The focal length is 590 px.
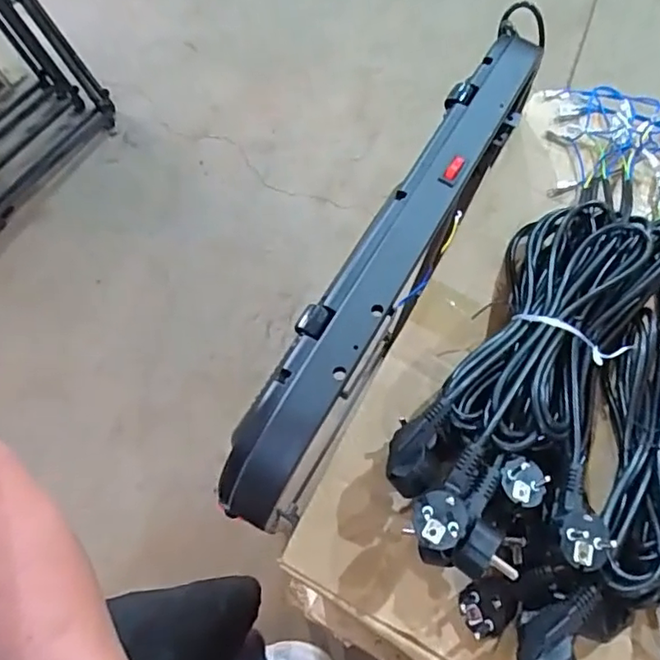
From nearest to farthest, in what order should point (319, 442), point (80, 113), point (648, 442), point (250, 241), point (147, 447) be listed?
point (648, 442)
point (319, 442)
point (147, 447)
point (250, 241)
point (80, 113)

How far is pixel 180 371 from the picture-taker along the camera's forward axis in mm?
1588

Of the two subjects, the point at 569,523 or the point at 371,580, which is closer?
the point at 569,523

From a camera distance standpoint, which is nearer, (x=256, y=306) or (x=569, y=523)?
(x=569, y=523)

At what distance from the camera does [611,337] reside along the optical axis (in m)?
0.482

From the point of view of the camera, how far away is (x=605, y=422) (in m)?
0.494

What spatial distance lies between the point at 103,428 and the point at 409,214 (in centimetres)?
133.6

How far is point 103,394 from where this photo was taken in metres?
1.595

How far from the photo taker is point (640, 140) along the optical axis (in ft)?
1.826

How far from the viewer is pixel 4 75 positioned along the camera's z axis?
6.607ft

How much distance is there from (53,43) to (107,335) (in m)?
0.903

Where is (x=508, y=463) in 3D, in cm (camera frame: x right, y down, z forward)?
(13.1, 9.7, 42.7)

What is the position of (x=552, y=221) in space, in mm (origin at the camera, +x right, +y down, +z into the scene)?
(207, -101, 519)

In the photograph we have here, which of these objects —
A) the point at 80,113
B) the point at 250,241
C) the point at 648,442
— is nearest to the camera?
the point at 648,442

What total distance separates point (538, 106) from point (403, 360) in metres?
0.325

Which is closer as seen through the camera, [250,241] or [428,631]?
[428,631]

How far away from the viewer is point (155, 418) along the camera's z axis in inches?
59.73

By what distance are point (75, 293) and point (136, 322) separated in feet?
0.711

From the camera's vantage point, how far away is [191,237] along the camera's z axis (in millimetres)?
1759

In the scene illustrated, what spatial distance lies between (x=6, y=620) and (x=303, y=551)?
19.0cm

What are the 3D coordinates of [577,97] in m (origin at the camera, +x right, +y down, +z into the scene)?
(0.268, -0.251, 0.591)

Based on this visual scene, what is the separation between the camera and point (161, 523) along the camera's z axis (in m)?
1.414

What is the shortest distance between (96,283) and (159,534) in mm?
717
